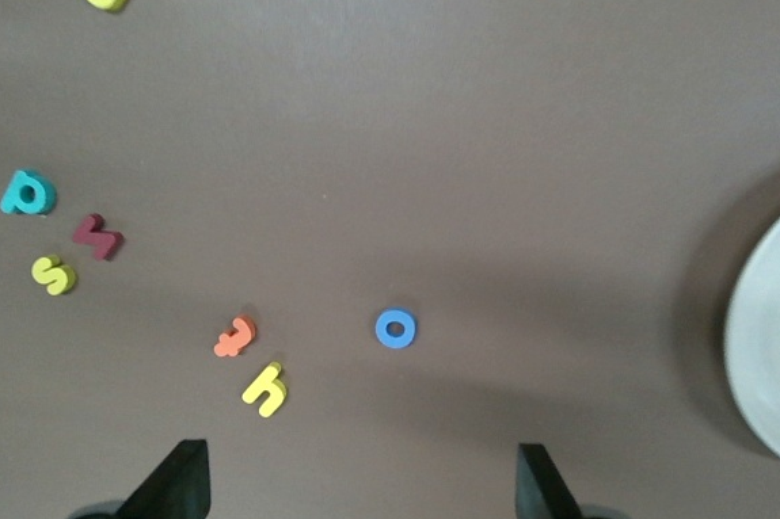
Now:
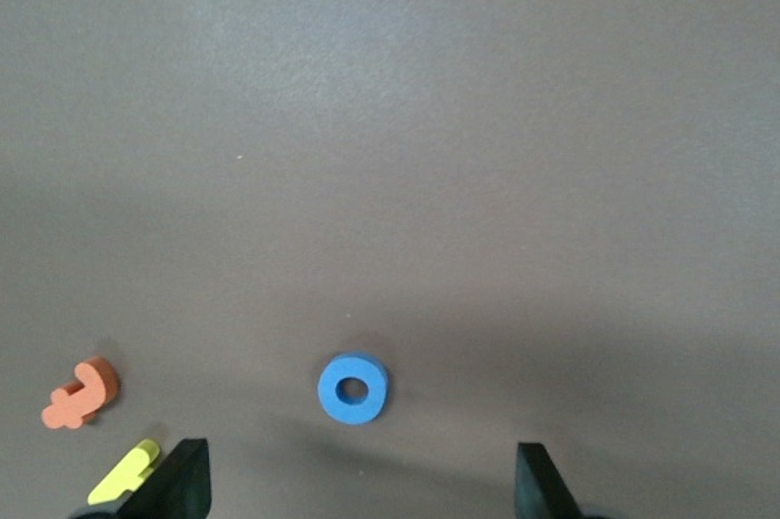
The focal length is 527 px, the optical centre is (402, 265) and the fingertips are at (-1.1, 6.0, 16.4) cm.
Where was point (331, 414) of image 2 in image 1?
[383, 343]
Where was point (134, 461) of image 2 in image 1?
[269, 373]
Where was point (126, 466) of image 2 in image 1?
[264, 377]
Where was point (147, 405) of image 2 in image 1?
[272, 342]
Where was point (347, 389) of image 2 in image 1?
[393, 328]
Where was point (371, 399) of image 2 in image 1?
[406, 334]
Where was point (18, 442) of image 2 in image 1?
[201, 365]
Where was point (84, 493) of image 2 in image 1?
[238, 395]
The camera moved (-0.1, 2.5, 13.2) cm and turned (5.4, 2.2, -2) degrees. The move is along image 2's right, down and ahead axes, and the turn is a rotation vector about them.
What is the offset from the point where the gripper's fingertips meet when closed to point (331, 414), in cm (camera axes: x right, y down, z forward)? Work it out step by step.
Same point in image 1: (383, 343)
Lens distortion: small
Without the rotation = (383, 343) rotated by (-5.4, -2.2, 2) degrees = (358, 394)
Parallax in x = 358 − 331 = 27 px
Pixels from centre = 358 − 402 = -44 px
Depth = (focal length × move right − pixels from centre × move ahead) ÷ parallax = (527 × (-0.1) − (-44) × 13.2) ÷ 27 = (-52.7 − (-580.8)) ÷ 27 = 528.1 ÷ 27 = 19.6 cm
Right of the camera = (x − centre x) × depth ÷ focal length = (331 − 402) × 19.6 ÷ 527 = -2.6 cm
Down from the camera = (y − centre y) × depth ÷ focal length = (414 − 265) × 19.6 ÷ 527 = 5.5 cm
From the fingertips = (right, down, depth) − fingertips = (-2.6, 5.5, 19.6) − (-1.1, 6.0, 16.4) = (-1.5, -0.5, 3.2) cm
Between the fingers? no
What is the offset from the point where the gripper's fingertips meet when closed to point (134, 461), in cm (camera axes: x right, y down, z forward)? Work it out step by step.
Same point in image 1: (269, 373)
Lens distortion: small
Without the rotation = (269, 373) rotated by (-5.4, -2.2, 2) degrees = (239, 422)
Parallax in x = 239 − 134 = 105 px
Pixels from centre = 239 − 402 = -163 px
Depth = (focal length × move right − pixels from centre × move ahead) ÷ parallax = (527 × (-0.1) − (-163) × 13.2) ÷ 105 = (-52.7 − (-2151.6)) ÷ 105 = 2098.9 ÷ 105 = 20.0 cm
Right of the camera ≈ -10.3 cm
Down from the camera ≈ 7.6 cm
From the fingertips = (right, down, depth) − fingertips = (-10.3, 7.6, 20.0) − (-1.1, 6.0, 16.4) = (-9.2, 1.6, 3.6) cm
Between the fingers? no
